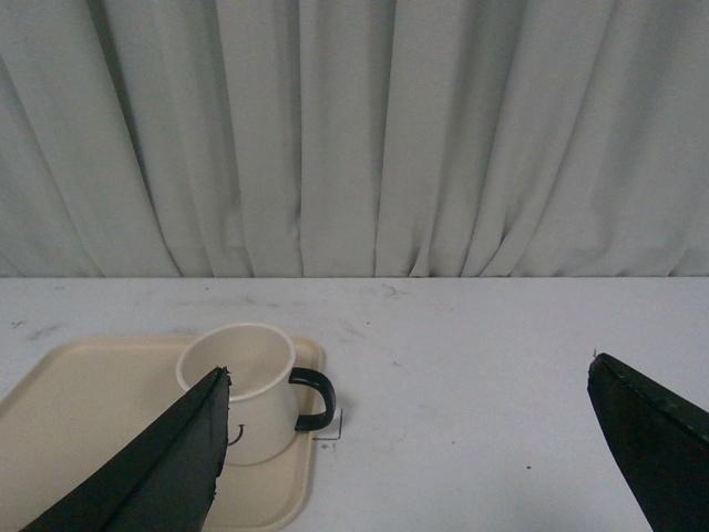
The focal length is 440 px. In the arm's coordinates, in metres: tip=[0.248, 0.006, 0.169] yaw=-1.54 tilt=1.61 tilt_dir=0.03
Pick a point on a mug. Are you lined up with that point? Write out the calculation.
Mug: at (257, 354)
Spot straight below the gripper: below the image
Error right in the image: about -0.105 m
Error up in the image: about 0.253 m
Image right, in the arm's axes = (cos(yaw), sin(yaw)) = (cos(-1.54), sin(-1.54)) = (0.031, -1.000)
Image up, in the arm's axes = (-sin(yaw), cos(yaw)) = (1.000, 0.031)
Move = error right * image right + error up * image up = -0.105 * (0.031, -1.000) + 0.253 * (1.000, 0.031) = (0.250, 0.113) m
Goal = tip + move = (0.248, 0.006) + (0.250, 0.113) = (0.498, 0.119) m
Distance to move = sqrt(0.250^2 + 0.113^2) = 0.274 m
Lined up (within 0.02 m)? 0.274 >= 0.02, so no
